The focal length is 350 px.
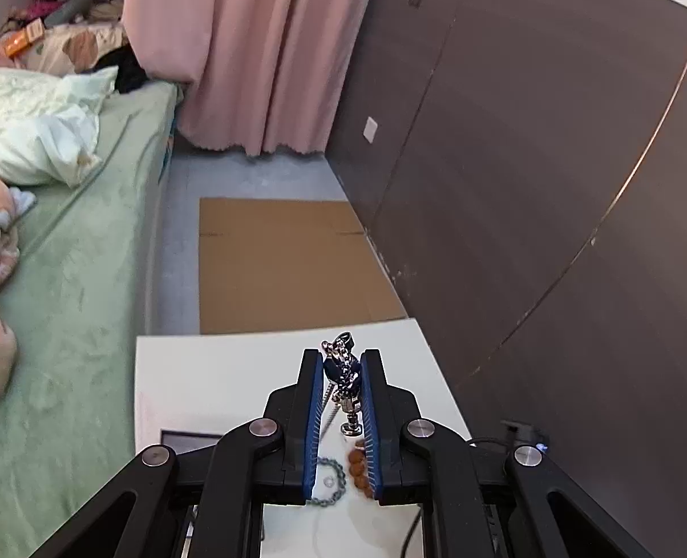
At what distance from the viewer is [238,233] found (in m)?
1.281

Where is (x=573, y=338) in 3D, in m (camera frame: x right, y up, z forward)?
(0.485, -0.129, 0.619)

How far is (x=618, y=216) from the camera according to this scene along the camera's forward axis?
1.667 feet

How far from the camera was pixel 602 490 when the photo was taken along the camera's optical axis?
49.0cm

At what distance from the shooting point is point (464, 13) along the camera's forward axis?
79.7 centimetres

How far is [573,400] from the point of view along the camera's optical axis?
1.992ft

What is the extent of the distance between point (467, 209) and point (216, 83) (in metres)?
1.159

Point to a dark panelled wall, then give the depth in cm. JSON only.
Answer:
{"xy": [592, 157], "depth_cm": 54.7}

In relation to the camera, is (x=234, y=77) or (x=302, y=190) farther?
(x=302, y=190)

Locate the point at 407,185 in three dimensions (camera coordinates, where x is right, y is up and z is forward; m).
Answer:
(0.222, 0.323, 1.180)

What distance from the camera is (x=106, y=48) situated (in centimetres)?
101.3

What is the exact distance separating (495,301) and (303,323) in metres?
0.569

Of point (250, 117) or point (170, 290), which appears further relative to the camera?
point (250, 117)

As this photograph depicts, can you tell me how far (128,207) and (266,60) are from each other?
104.4 cm

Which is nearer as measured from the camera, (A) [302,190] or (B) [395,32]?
(B) [395,32]

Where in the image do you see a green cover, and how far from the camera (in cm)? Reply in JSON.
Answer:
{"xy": [68, 316], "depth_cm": 40.0}

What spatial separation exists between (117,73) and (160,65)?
172mm

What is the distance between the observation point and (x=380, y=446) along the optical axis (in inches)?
2.98

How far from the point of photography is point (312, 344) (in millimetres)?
502

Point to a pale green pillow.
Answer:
(23, 129)
